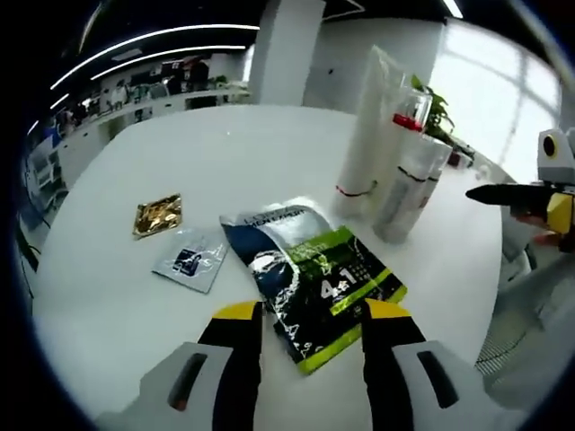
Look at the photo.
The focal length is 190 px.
Q1. What's the distance to the spot at (342, 103) from the camera position? Roughly is fine.
A1. ~2.49 m

Q2. Quick one: depth of the spot at (192, 103)? Roughly is fine.
A2. ~2.22 m

Q3. So how far away from us is the spot at (199, 329) in this picture? Roughly is fine.
A3. ~0.10 m

Q4. distance camera the spot at (158, 157)
Roughly is fine.
A4. ~0.28 m

Q5. Tell me the distance between the spot at (310, 198) and the spot at (342, 103). Roughly is fine.
A5. ~2.93 m

